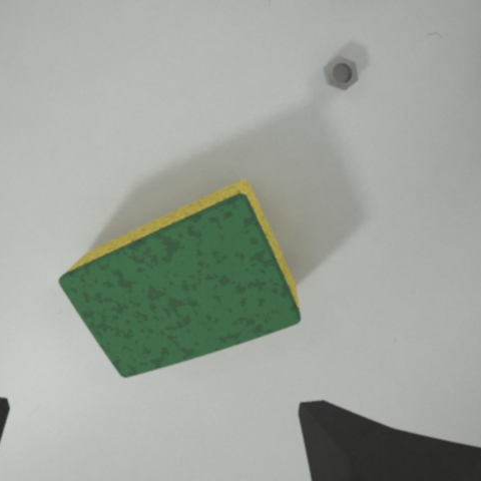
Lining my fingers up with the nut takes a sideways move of 7.8 cm right.
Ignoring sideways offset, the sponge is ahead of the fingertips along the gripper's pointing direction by 6.5 cm.
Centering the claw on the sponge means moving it 1.0 cm right and 1.2 cm up.
